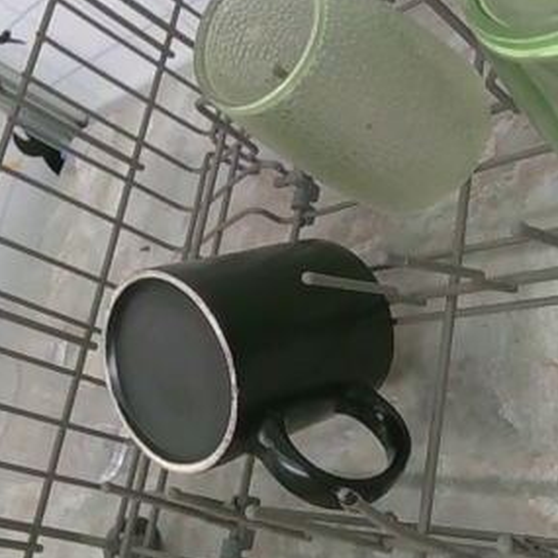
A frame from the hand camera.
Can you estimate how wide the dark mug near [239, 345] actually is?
0.083 m
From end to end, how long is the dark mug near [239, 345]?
0.120 m
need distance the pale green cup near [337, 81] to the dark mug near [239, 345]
0.099 m
